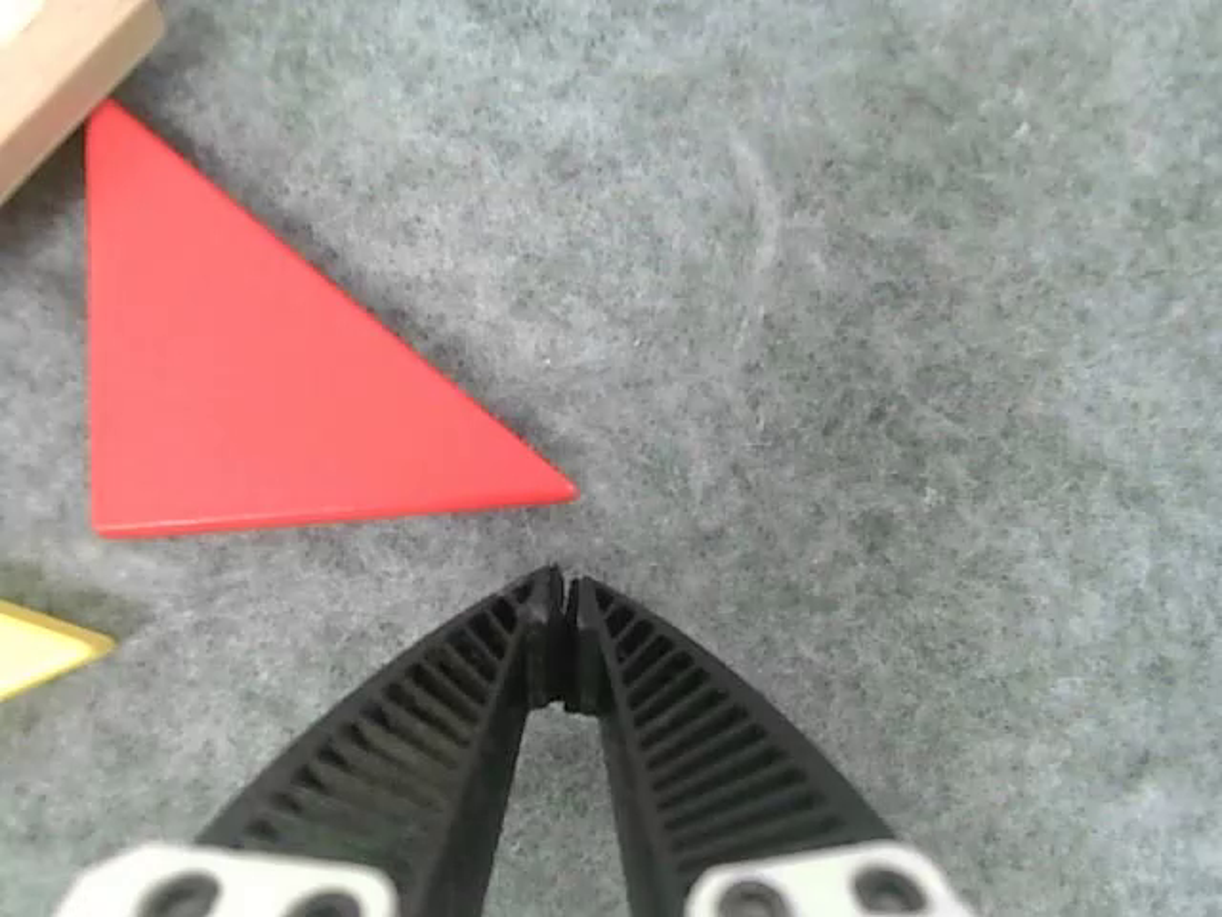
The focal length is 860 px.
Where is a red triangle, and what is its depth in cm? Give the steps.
Location: (239, 392)
Edges: (140, 538), (343, 293)
Apparent span = √((343 - 140)² + (538 - 293)²) = 318 px
Real span ≈ 4.5 cm
Depth = focal length · real span / apparent span = 860 · 4.5 / 318 = 12.2 cm
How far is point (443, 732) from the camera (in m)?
0.097
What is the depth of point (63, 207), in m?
0.133
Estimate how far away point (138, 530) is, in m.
0.121
